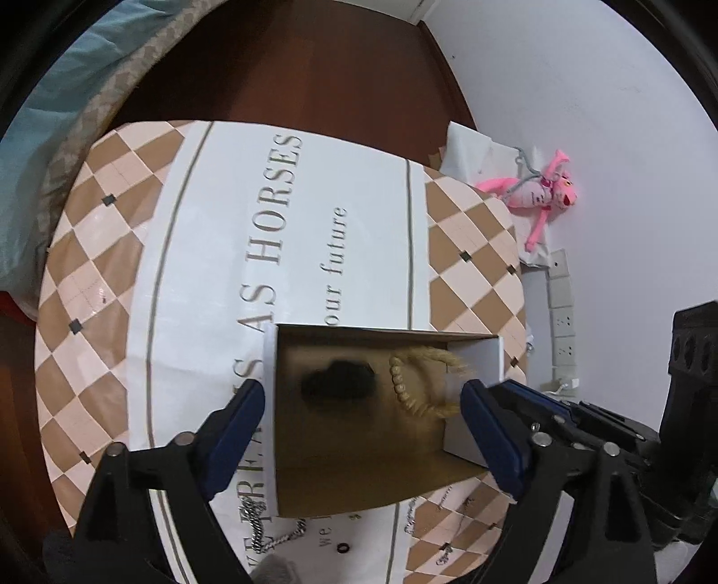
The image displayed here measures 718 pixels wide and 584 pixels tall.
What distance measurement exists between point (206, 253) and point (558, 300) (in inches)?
34.54

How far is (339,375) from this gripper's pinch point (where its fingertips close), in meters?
0.097

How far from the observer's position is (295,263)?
0.225 m

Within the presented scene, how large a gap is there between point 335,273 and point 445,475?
199mm

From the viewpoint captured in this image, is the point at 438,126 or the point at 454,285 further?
the point at 438,126

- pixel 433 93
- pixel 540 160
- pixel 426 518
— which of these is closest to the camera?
pixel 426 518

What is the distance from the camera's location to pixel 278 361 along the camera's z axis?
0.205 metres

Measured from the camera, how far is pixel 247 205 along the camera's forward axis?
8.51 inches

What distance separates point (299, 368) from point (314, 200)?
5.94 inches

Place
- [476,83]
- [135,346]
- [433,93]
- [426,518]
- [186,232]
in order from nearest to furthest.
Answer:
[135,346] < [186,232] < [426,518] < [476,83] < [433,93]

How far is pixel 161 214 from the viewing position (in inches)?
7.27

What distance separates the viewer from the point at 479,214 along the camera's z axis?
12.65 inches

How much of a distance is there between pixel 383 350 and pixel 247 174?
204 millimetres

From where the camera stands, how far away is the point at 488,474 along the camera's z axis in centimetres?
26.9

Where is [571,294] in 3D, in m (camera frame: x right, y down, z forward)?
(0.621, -0.032, 0.640)

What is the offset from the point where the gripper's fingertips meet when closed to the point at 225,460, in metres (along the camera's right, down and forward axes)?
(-0.043, 0.015, -0.060)

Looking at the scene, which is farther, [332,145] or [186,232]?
[332,145]

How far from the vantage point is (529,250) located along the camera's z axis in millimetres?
732

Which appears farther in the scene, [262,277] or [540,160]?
[540,160]

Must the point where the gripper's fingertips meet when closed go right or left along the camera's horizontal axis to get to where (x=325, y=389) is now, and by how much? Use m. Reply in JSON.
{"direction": "left", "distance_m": 0.029}

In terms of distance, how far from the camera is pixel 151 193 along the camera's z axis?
0.181 metres

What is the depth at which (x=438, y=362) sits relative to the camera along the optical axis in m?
0.258

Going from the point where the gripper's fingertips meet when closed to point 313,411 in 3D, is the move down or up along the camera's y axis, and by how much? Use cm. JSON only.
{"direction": "down", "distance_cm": 5.2}

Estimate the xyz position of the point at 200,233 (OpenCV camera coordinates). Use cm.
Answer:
(-13.5, -6.0, 19.7)

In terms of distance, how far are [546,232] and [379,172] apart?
2.358 feet

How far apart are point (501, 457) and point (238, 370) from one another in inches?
7.39

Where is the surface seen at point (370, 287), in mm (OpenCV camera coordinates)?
(9, -16, 248)
